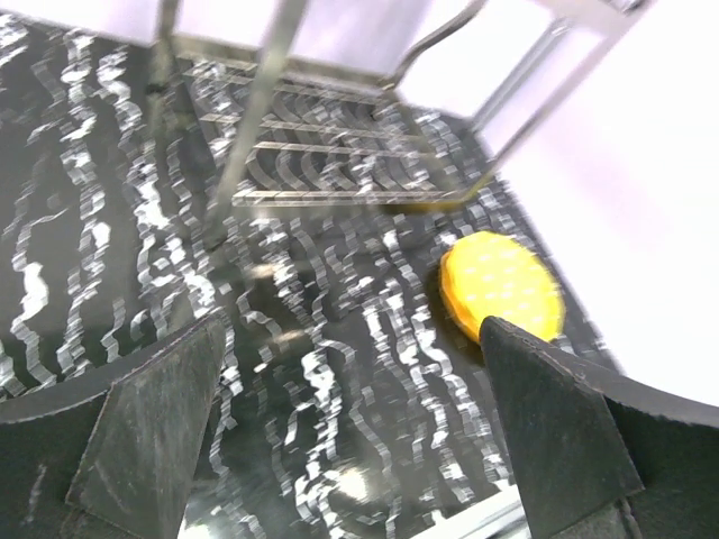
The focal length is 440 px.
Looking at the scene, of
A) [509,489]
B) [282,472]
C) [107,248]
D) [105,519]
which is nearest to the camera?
[105,519]

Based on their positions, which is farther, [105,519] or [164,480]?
[164,480]

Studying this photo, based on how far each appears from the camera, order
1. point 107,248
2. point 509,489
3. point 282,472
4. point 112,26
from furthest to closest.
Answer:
point 112,26 → point 509,489 → point 107,248 → point 282,472

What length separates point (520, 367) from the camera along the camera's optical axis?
12.0 cm

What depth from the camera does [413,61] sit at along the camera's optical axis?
0.725m

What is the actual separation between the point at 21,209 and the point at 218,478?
315 millimetres

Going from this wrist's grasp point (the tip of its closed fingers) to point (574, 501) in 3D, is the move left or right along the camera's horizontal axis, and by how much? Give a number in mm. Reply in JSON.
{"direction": "right", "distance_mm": 47}

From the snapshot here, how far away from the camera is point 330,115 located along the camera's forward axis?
0.748m

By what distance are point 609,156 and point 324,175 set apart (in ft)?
1.703

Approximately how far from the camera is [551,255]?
850mm

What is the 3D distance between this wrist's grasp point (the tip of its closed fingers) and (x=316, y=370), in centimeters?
33.7

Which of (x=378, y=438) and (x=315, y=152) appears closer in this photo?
(x=378, y=438)

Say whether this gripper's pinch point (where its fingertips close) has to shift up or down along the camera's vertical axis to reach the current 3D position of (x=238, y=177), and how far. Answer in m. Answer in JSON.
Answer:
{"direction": "up", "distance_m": 0.111}

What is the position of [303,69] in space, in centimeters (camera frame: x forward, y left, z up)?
(68.7, 9.0, 32.3)

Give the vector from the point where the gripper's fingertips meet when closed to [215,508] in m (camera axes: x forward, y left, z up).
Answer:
(0.209, 0.119, -0.174)

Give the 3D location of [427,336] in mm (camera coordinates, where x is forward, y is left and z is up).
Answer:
(576, -87, -82)

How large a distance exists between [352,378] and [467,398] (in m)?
0.163

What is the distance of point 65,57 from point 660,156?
0.884 metres

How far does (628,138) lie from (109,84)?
0.809 m

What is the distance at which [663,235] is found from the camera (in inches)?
28.13

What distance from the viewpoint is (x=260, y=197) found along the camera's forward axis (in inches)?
22.35

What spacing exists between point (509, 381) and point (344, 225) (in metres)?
0.504

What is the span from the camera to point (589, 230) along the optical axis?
810 millimetres

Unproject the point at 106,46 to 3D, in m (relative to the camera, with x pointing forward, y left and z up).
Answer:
(0.587, 0.345, 0.308)

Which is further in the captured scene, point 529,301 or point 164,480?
point 529,301

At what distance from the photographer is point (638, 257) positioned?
746 millimetres

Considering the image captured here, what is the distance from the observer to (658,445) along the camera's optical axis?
0.066m
